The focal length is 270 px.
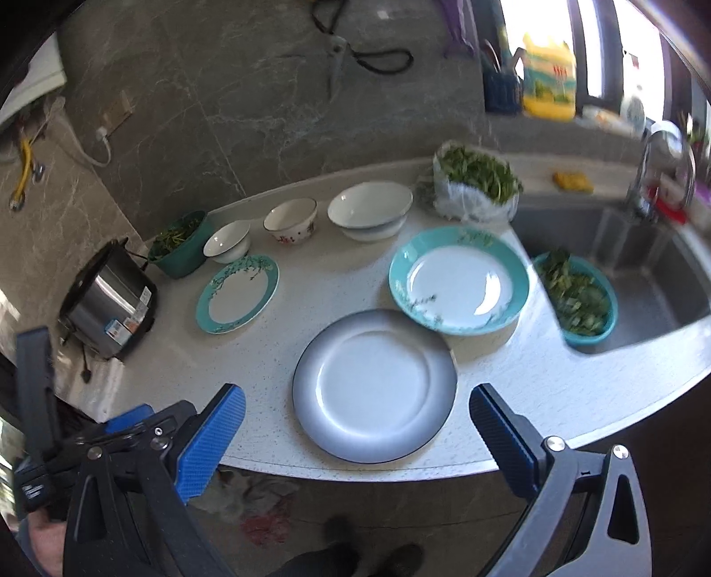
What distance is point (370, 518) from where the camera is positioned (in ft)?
2.789

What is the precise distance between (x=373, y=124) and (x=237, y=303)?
18.62 inches

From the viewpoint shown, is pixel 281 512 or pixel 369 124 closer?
pixel 369 124

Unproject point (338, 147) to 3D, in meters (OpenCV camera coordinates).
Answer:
(-0.040, -0.380, 0.546)

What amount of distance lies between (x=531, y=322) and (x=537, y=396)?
0.362 feet

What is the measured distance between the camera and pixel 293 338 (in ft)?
1.324

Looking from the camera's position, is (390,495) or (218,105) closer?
(218,105)

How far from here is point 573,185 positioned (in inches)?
18.43

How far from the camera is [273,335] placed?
1.364ft

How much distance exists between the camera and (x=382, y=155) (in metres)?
0.558

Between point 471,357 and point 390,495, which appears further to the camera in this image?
point 390,495

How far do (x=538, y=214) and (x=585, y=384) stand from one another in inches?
18.21

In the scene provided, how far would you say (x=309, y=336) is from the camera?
0.398 meters

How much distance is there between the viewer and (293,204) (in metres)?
0.597

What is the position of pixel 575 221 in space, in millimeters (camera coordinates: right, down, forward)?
(587, -244, 523)

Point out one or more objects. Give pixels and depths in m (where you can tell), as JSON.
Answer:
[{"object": "teal-rimmed plate", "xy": [458, 278], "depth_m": 0.393}, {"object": "red-patterned bowl", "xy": [291, 220]}, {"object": "teal basin", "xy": [576, 300], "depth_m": 0.463}, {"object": "sink", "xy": [645, 266]}, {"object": "small white bowl", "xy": [227, 240], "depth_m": 0.594}, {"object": "grey-rimmed plate", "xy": [374, 385], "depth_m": 0.332}]

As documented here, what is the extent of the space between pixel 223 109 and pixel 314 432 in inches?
26.57

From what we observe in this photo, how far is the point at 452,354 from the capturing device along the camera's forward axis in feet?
1.074
